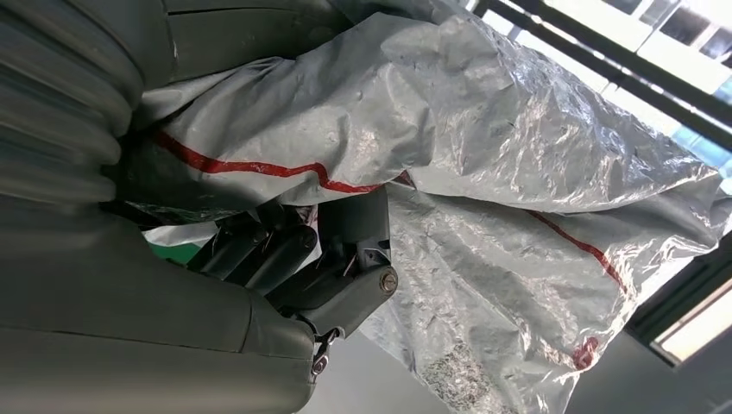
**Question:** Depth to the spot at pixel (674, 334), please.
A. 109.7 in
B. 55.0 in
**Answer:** B

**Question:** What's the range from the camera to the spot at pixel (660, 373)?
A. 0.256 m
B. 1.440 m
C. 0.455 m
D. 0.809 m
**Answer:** B

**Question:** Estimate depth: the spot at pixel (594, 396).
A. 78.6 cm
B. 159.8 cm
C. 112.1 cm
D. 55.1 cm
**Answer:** B

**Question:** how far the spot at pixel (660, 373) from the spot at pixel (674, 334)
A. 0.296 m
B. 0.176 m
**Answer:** B

